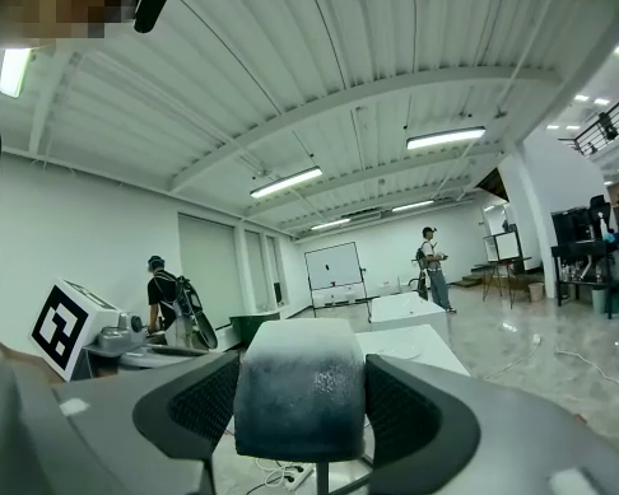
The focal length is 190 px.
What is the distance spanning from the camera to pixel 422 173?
3.926 meters

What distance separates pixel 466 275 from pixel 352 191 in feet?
13.224

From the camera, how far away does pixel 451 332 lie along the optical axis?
2.200 meters

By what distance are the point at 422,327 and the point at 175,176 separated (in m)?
3.404

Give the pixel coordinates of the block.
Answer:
(298, 391)

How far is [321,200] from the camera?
14.984ft

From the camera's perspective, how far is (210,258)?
3.503 meters

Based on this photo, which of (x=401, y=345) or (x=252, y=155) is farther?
(x=252, y=155)

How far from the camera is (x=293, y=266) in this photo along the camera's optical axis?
17.226 feet

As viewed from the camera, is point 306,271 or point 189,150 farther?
point 306,271

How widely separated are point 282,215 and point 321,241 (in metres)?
1.333

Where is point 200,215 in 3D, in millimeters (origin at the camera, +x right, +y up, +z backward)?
(-2016, 615, -3282)

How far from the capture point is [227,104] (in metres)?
1.630

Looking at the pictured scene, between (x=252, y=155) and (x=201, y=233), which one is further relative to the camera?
(x=201, y=233)

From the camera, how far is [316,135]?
2391 mm

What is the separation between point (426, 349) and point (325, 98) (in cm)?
226.0

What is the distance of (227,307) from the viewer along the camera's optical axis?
359.5 centimetres

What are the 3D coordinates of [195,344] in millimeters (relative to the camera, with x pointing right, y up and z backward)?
(-1193, -997, -1679)
